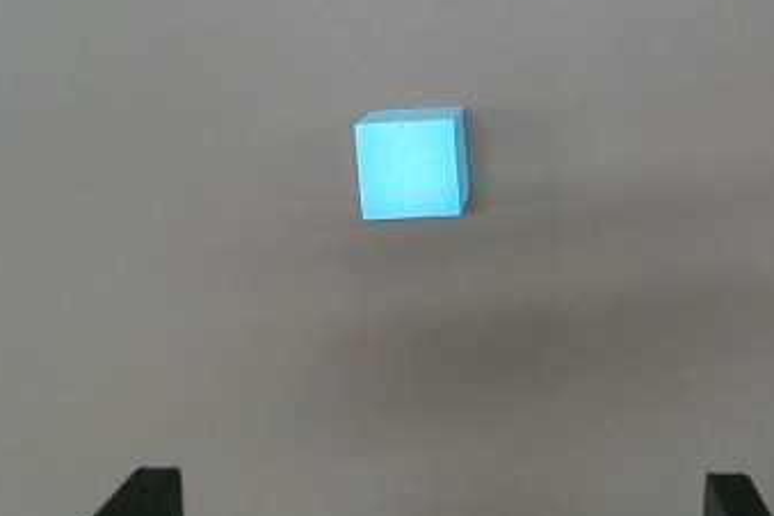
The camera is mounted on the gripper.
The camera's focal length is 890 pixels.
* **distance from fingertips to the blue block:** 15.3 inches
